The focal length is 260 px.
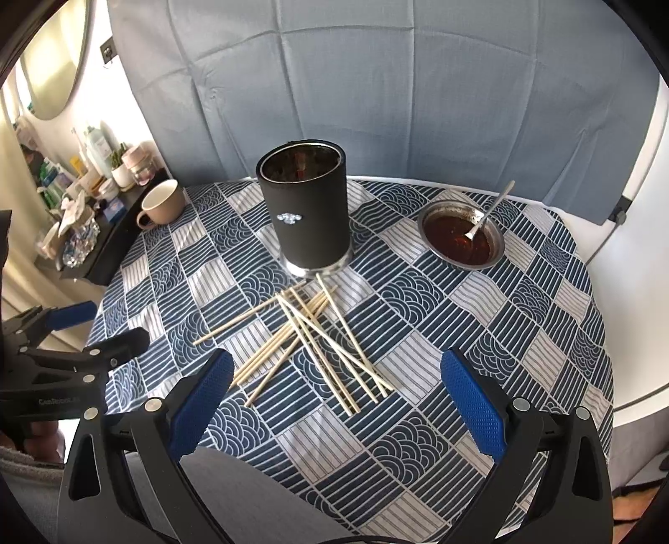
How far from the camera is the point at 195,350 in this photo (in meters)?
0.319

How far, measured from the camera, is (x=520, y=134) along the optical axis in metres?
0.316

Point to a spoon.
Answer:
[493, 209]

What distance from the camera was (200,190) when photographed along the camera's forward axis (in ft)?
1.762

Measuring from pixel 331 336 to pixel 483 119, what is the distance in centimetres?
43.1

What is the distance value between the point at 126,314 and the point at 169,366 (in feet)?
0.535

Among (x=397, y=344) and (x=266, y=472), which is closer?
(x=266, y=472)

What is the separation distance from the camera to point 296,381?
0.291m

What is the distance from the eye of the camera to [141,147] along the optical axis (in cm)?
44.1

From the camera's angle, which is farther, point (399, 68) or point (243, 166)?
point (243, 166)

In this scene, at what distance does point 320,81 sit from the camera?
0.327 meters

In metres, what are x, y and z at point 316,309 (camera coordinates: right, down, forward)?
(-0.025, 0.041, 0.345)

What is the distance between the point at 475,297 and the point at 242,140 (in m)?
0.507

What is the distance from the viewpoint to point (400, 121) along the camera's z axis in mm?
369

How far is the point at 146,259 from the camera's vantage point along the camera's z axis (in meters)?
0.428

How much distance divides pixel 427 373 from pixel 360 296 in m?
0.137

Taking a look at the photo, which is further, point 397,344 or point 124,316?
point 124,316

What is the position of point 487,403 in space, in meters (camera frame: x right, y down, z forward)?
(0.052, 0.042, 0.068)

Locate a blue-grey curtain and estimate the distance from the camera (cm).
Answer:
(376, 84), 31.9 cm
